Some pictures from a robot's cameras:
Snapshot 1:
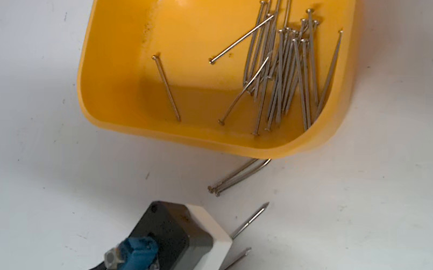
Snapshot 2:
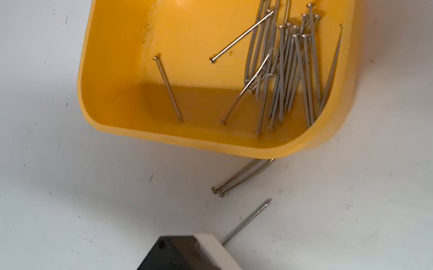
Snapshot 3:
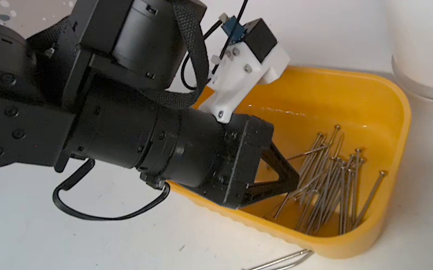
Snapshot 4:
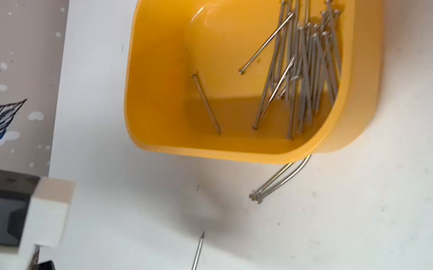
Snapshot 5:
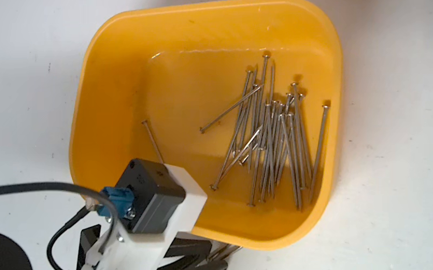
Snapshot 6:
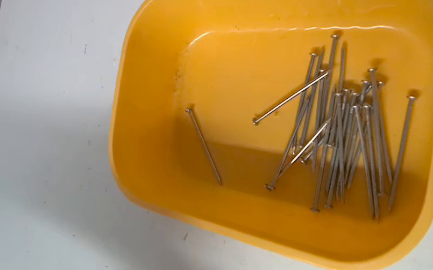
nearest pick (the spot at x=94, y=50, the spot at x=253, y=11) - the spot at x=253, y=11
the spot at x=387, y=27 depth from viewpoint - 24.7 centimetres
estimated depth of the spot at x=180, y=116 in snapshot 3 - 25.3 centimetres
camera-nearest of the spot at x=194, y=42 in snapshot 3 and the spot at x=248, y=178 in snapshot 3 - the spot at x=194, y=42 in snapshot 3
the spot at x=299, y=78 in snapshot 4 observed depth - 28.5 centimetres
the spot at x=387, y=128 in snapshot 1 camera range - 24.9 centimetres
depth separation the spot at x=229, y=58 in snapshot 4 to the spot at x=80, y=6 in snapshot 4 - 29.7 centimetres
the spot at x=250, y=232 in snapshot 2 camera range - 29.1 centimetres
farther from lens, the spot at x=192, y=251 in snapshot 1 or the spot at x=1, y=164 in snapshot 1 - the spot at x=1, y=164 in snapshot 1
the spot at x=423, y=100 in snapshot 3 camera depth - 36.6 centimetres
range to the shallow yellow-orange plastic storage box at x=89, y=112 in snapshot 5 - 35.1 centimetres
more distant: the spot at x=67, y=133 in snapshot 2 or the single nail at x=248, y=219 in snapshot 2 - the spot at x=67, y=133 in snapshot 2
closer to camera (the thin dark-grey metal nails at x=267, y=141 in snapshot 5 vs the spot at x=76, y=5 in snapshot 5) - the thin dark-grey metal nails at x=267, y=141 in snapshot 5
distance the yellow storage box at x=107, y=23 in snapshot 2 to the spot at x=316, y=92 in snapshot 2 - 20.7 centimetres
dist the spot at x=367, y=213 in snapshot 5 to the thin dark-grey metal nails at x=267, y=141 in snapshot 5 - 9.4 centimetres
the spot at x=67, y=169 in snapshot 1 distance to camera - 42.6 centimetres
